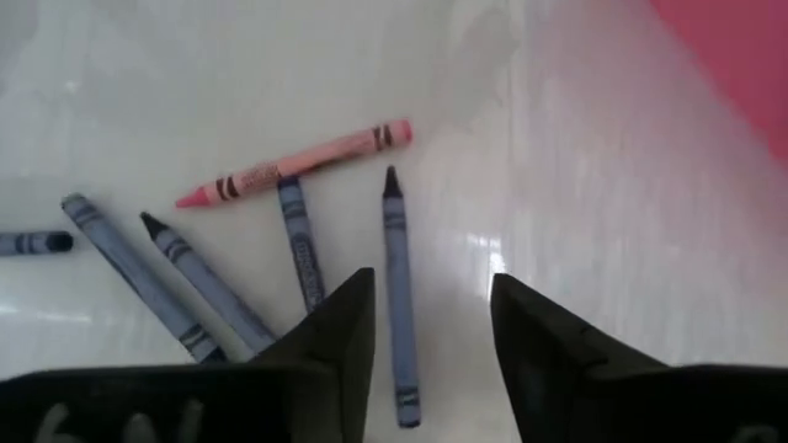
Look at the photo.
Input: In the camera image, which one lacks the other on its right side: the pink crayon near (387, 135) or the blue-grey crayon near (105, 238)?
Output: the pink crayon
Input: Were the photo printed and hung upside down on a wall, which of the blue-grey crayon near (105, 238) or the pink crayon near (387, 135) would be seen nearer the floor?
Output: the pink crayon
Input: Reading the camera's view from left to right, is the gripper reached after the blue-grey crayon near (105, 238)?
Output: yes
